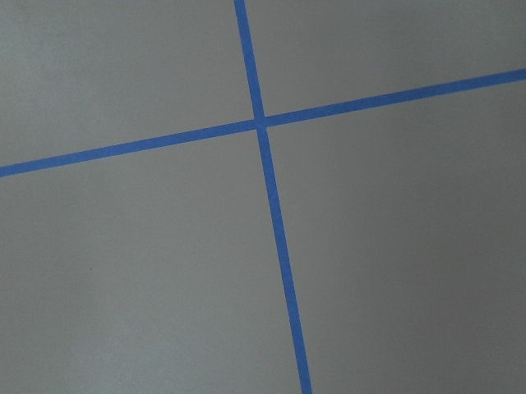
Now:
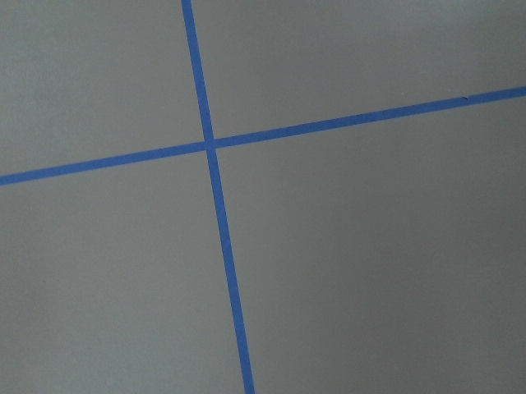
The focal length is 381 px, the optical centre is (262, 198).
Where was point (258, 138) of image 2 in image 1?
[313, 115]
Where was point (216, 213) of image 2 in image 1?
[268, 196]
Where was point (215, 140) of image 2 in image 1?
[266, 118]
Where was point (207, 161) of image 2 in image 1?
[257, 140]
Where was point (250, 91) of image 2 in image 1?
[304, 63]
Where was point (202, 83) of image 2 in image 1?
[252, 55]
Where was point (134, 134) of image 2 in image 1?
[179, 112]
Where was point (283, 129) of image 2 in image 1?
[341, 104]
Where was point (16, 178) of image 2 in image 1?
[57, 161]
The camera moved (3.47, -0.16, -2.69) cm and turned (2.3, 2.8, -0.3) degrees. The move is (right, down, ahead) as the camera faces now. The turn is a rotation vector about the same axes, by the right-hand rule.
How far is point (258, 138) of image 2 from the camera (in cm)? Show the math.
In image 1: (313, 115)
Lens distortion: small
Without the rotation = (313, 115) rotated by (-2.3, -2.8, 0.3) degrees = (294, 132)
Shift in x = 294 − 258 = 36 px
Pixels from centre = 294 − 262 = 32 px
Depth = (focal length × move right − pixels from centre × move ahead) ÷ shift = (381 × 3.47 − 32 × (-2.69)) ÷ 36 = (1322.07 − (-86.08)) ÷ 36 = 1408.15 ÷ 36 = 39.1 cm
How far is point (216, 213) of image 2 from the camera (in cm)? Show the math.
In image 1: (268, 196)
Lens distortion: small
Without the rotation = (268, 196) rotated by (-2.3, -2.8, 0.3) degrees = (249, 211)
Shift in x = 249 − 216 = 33 px
Pixels from centre = 249 − 262 = -13 px
Depth = (focal length × move right − pixels from centre × move ahead) ÷ shift = (381 × 3.47 − (-13) × (-2.69)) ÷ 33 = (1322.07 − 34.97) ÷ 33 = 1287.1 ÷ 33 = 39.0 cm
